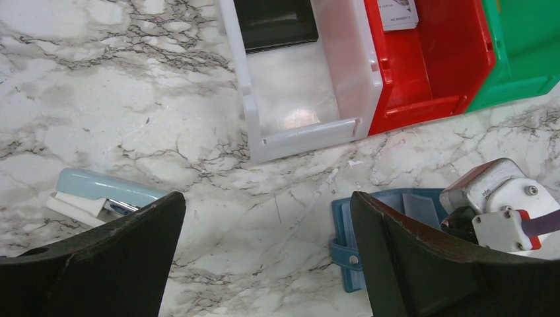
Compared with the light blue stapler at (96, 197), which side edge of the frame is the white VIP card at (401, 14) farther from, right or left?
Left
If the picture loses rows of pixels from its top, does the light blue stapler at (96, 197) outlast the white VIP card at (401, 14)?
Yes
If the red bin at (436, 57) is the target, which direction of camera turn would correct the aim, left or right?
Right
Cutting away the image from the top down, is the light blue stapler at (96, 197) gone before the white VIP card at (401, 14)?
No
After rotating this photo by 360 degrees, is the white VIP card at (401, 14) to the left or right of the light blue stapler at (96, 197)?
Right
